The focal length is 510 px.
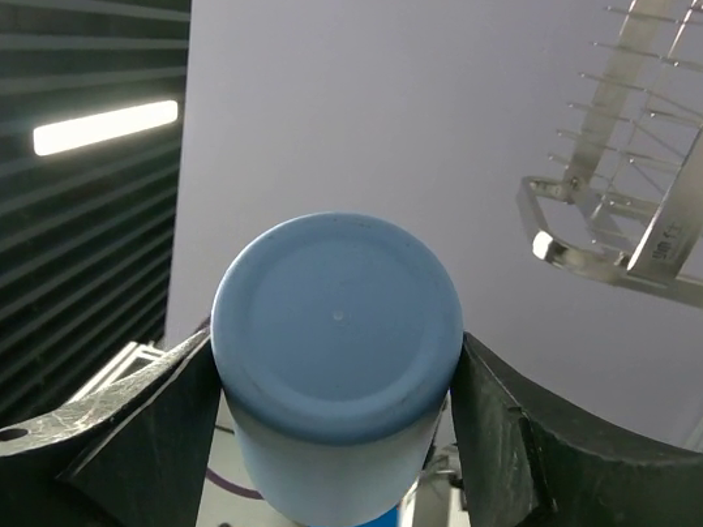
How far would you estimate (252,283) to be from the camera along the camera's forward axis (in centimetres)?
12.7

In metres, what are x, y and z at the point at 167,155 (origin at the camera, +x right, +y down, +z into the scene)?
(-1.270, -0.741, 3.556)

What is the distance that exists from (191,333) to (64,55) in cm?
213.9

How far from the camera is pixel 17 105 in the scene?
86.34 inches

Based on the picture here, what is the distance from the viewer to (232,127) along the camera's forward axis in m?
0.761

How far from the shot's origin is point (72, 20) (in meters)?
2.432

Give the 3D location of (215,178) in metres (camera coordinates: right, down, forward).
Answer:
(-0.210, -0.132, 0.798)

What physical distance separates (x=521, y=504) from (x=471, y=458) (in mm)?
35

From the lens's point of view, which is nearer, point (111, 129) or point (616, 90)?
point (616, 90)

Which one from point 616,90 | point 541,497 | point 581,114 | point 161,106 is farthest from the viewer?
point 161,106

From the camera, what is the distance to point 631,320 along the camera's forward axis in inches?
29.19

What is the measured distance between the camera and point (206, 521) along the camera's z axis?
2775 millimetres

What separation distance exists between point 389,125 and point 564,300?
0.360 m

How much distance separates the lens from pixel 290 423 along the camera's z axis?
0.365ft

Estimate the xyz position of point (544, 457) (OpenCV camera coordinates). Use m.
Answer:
(0.027, 0.027, 0.070)

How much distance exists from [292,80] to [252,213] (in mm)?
211

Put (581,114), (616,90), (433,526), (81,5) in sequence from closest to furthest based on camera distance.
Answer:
(616,90) → (581,114) → (433,526) → (81,5)

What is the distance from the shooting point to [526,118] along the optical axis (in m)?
0.670

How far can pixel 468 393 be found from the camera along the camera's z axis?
115 millimetres

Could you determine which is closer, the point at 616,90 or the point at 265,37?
the point at 616,90

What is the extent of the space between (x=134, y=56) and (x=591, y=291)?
3045mm

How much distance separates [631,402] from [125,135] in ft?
9.376

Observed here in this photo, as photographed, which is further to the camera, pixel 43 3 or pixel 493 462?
pixel 43 3
